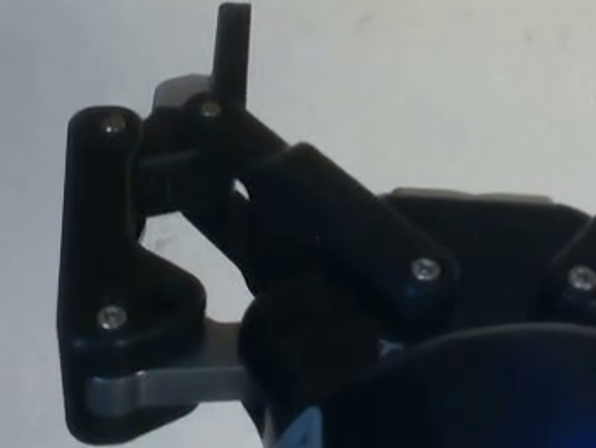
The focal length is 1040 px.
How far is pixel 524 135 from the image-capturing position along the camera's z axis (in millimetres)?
554

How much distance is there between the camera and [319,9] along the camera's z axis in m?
0.51

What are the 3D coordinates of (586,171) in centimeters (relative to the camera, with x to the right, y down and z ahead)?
(15.6, -2.9, 57.0)

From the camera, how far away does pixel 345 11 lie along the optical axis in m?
0.51

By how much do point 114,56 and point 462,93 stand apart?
0.18 metres

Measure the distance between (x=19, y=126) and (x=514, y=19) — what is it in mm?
259

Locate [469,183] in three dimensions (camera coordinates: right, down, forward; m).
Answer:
(0.093, -0.022, 0.572)

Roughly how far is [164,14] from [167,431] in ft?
1.01

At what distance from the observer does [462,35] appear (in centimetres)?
51.6

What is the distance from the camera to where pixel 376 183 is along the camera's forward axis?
57.3cm

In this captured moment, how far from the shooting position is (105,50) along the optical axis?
0.52 m

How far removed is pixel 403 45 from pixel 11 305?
0.29 metres

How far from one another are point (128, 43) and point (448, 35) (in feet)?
0.52

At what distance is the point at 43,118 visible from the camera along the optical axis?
0.55m

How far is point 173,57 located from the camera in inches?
20.59

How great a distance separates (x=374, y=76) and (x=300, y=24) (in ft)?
0.16

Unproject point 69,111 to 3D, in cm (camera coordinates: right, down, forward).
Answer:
(-11.9, -5.9, 54.3)

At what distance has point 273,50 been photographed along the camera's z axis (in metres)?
0.52
